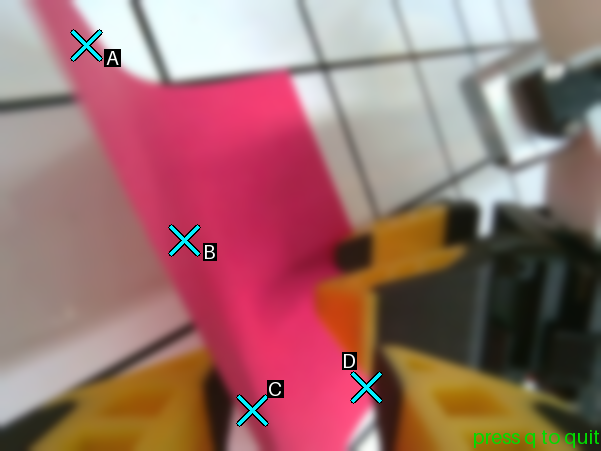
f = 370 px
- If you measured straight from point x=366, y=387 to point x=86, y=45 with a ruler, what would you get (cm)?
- 21.1 cm.
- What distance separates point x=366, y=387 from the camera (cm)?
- 20.7 cm.
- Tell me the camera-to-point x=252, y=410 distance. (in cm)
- 16.4 cm.
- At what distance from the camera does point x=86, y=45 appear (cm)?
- 14.4 cm.
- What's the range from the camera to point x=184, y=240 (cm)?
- 15.7 cm.
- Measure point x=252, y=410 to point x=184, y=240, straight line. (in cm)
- 8.1 cm.
